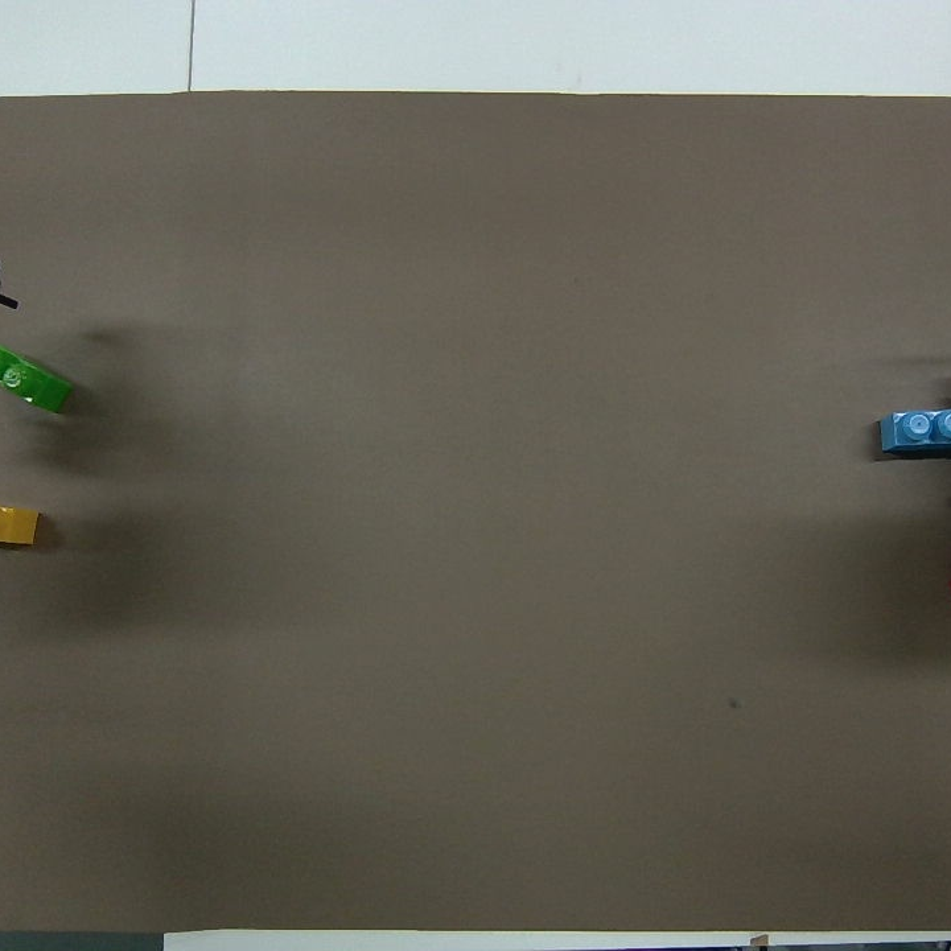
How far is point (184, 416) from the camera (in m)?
0.858
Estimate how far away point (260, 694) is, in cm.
84.0
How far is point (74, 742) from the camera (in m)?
0.824
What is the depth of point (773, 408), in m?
0.870
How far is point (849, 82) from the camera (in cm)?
90.4
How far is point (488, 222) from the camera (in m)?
0.888
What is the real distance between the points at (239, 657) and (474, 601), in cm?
22.4
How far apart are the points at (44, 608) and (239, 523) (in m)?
0.196
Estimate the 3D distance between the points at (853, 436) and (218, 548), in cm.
61.1
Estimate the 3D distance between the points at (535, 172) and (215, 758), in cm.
63.2
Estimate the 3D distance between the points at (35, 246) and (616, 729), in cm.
73.1
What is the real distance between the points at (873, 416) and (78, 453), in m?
0.756
